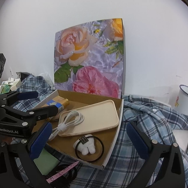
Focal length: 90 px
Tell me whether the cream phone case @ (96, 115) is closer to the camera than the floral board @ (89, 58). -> yep
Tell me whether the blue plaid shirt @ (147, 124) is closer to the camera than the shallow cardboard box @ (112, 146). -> nope
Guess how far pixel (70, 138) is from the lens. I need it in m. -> 0.183 m
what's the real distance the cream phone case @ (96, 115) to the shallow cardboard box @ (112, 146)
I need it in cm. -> 8.5 cm
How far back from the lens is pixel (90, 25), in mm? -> 252 mm
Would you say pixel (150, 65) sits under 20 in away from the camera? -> yep
